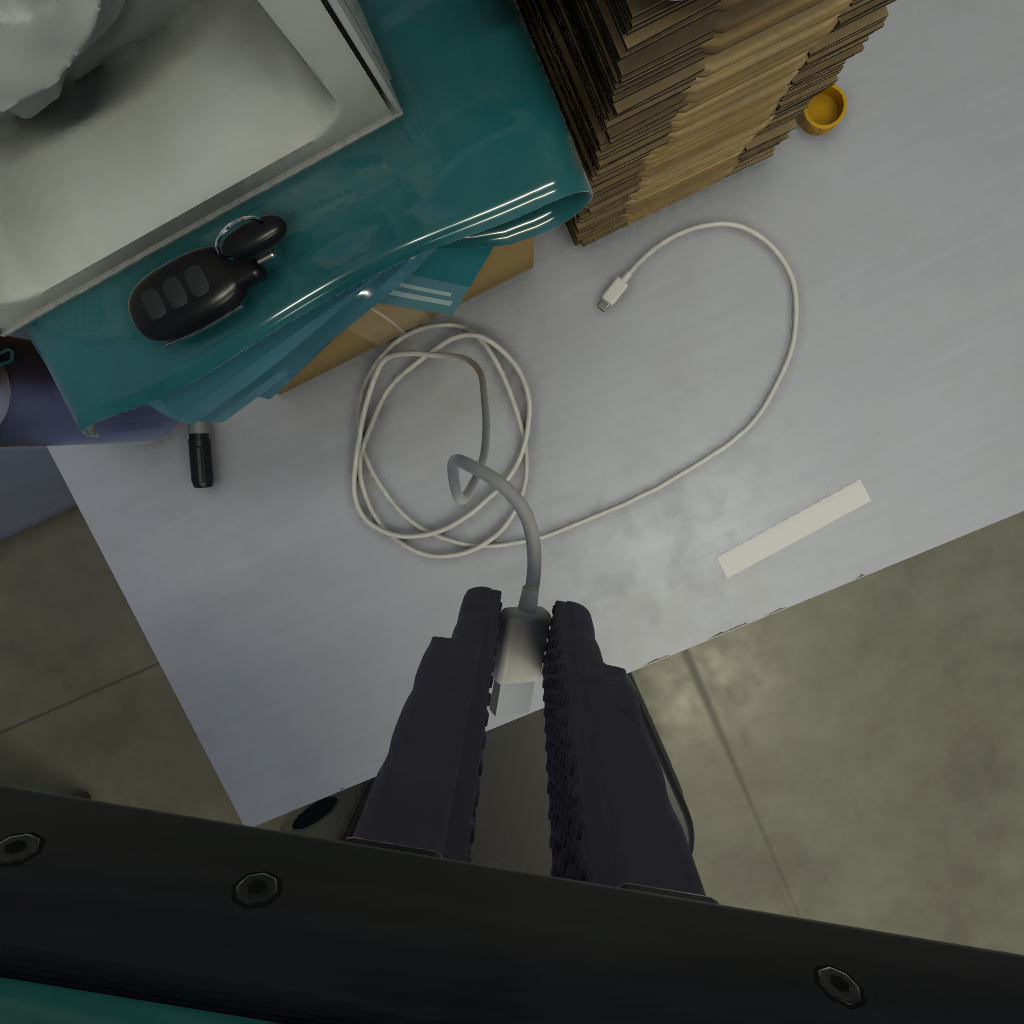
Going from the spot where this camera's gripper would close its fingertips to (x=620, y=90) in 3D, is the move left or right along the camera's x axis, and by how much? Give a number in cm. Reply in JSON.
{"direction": "right", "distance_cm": 4.2}

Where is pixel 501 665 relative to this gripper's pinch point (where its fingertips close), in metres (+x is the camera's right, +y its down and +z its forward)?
(-0.007, 0.009, -0.010)

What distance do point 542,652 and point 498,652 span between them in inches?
0.56

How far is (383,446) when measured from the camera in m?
0.53

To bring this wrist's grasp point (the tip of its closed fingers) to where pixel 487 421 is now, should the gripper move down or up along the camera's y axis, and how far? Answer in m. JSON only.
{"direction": "up", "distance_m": 0.088}

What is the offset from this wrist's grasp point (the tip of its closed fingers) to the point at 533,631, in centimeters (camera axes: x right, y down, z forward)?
(0.3, -0.1, -1.0)

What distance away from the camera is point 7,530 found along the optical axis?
1.26m

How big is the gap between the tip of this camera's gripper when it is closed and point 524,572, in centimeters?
33.3

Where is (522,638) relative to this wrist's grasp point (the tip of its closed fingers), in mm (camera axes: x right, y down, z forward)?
(0, 1, -11)

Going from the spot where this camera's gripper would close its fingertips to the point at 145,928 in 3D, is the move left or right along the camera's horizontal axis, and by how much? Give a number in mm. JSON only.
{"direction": "left", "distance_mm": 36}

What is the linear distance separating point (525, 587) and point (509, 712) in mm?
41

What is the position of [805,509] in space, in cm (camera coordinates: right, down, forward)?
(23.9, -0.2, 52.2)

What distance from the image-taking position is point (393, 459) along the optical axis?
0.53m

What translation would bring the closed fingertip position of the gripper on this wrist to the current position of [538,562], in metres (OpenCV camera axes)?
(0.005, -0.022, -0.011)

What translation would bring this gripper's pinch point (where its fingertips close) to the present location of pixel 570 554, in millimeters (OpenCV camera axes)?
(45, -2, 329)

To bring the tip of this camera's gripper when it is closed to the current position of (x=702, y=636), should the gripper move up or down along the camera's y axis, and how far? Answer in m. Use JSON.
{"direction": "down", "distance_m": 0.067}

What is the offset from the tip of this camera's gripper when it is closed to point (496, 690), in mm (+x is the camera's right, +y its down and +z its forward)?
(-8, 18, -5)

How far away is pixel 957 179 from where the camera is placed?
489 mm

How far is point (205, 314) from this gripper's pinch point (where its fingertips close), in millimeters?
192

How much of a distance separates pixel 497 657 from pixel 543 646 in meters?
0.01
